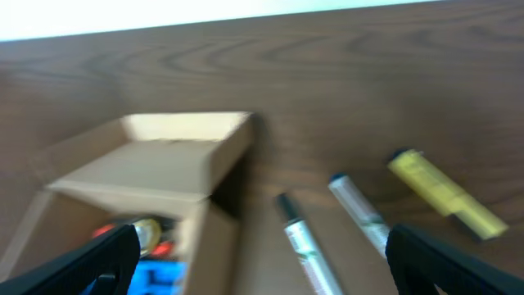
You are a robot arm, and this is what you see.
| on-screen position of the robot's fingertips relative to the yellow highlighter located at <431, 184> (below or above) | below |
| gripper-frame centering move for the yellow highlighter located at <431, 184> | 7in to the right, 3in down |
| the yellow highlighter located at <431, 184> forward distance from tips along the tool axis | 7in |
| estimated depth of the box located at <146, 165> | 12in |
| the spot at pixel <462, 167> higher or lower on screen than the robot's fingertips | higher |
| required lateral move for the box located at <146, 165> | left |
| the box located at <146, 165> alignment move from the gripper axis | 5in to the left, 3in down |
